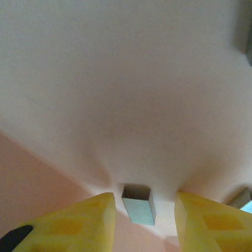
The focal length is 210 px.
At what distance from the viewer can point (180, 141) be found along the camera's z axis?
0.07m

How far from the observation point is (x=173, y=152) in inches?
2.84

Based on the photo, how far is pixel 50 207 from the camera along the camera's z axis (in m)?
0.09

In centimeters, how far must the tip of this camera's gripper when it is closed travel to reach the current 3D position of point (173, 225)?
3.6

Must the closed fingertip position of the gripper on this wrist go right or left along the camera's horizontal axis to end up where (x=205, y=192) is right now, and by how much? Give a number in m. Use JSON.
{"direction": "right", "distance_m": 0.025}

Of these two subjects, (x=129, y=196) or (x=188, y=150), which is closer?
(x=188, y=150)

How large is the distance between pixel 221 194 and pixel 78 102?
6.8 cm

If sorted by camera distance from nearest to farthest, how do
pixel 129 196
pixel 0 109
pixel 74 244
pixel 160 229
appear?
pixel 74 244 → pixel 0 109 → pixel 129 196 → pixel 160 229

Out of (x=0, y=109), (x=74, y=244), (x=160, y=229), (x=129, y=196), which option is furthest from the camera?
(x=160, y=229)

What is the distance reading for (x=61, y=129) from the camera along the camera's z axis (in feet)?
0.25

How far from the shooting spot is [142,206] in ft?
0.31

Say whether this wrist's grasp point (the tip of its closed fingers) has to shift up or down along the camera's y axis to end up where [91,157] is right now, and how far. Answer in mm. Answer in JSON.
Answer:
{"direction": "up", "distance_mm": 22}

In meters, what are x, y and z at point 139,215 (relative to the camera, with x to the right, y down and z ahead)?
(0.007, 0.044, 0.102)

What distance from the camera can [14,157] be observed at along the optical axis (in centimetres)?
8.6

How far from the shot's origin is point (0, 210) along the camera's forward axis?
78mm

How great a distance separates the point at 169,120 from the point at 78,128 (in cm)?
3.2

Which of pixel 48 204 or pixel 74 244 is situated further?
pixel 48 204

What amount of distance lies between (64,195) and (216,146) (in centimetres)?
7.0

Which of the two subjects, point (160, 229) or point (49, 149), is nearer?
point (49, 149)

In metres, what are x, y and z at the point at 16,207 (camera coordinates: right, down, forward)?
(-0.042, 0.031, 0.082)

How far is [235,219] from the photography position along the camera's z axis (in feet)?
0.21

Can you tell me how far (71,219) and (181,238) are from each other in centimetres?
4.4

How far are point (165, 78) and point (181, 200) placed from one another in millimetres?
51

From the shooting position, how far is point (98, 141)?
77 millimetres

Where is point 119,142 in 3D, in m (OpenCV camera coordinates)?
(-0.002, 0.006, 0.075)

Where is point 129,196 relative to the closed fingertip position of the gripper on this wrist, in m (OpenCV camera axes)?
(-0.007, 0.000, 0.008)

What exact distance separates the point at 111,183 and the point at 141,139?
0.114 ft
